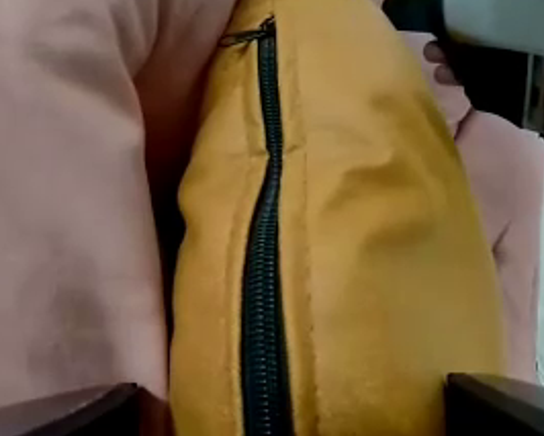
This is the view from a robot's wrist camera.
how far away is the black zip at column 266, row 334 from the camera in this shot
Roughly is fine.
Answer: around 9cm
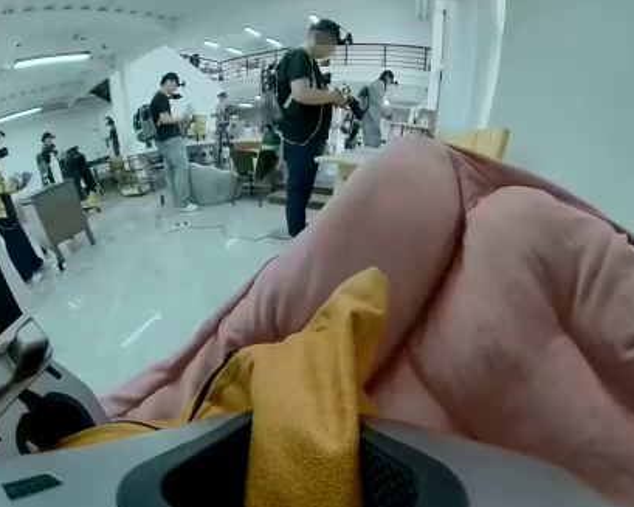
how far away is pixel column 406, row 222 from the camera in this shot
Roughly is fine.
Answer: around 23cm
